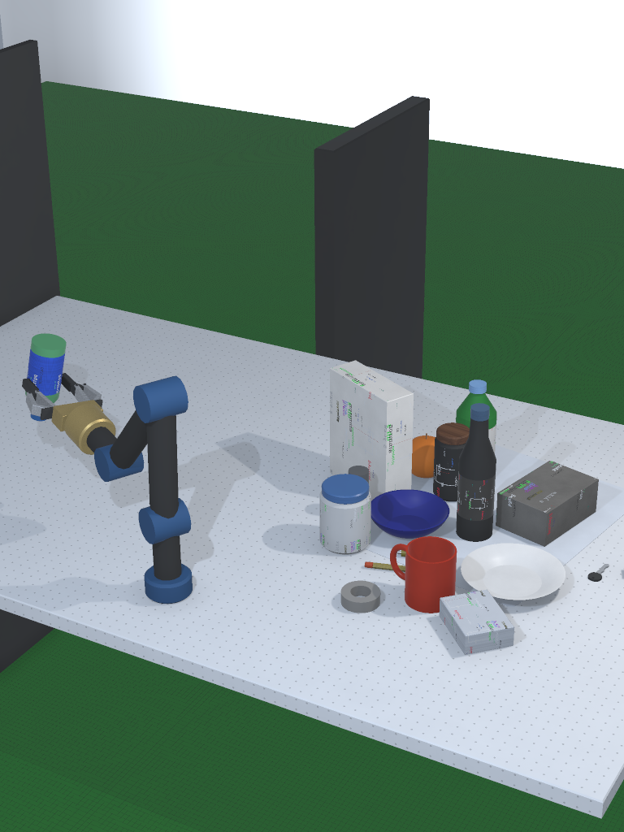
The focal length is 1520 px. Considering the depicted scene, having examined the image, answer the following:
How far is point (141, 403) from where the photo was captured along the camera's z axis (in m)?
2.184

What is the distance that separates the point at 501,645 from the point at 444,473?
42.6cm

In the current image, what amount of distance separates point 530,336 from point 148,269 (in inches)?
60.15

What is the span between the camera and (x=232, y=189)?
21.835ft

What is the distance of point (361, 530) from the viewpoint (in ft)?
7.992

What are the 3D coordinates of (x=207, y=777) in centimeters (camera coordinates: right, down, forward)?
(-22.1, 76.8, 322.6)

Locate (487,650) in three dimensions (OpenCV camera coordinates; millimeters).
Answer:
(255, 342, 2218)

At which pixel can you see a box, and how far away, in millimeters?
(547, 503), 2467 millimeters

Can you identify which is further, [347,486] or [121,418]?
[121,418]

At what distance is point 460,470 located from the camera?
2447mm

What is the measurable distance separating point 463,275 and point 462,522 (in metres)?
3.353

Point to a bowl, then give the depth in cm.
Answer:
[409,513], 255.6 cm

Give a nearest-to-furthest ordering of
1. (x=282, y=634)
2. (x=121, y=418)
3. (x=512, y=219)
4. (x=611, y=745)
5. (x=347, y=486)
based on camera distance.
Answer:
(x=611, y=745) → (x=282, y=634) → (x=347, y=486) → (x=121, y=418) → (x=512, y=219)

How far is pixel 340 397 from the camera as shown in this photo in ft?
8.520

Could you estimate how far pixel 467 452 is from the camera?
2427 millimetres

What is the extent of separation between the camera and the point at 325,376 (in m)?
3.045

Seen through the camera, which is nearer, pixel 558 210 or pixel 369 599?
pixel 369 599

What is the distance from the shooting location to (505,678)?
216.1 centimetres

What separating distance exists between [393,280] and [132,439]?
7.311ft
